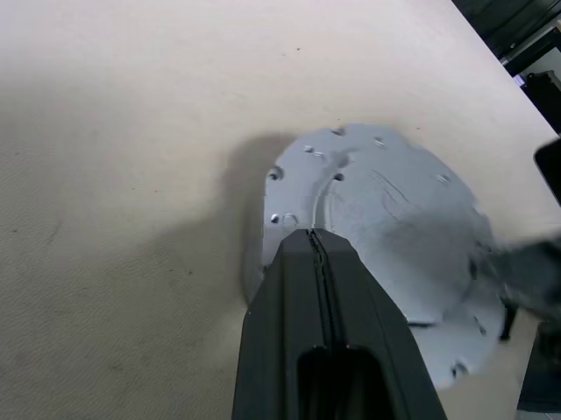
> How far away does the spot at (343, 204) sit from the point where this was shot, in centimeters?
11.6 cm
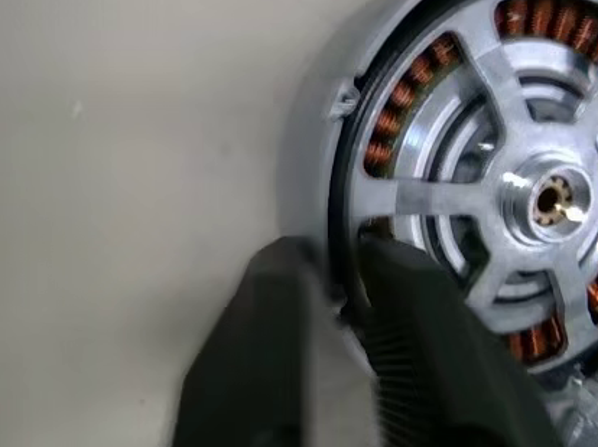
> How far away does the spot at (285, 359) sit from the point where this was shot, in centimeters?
6.6 cm
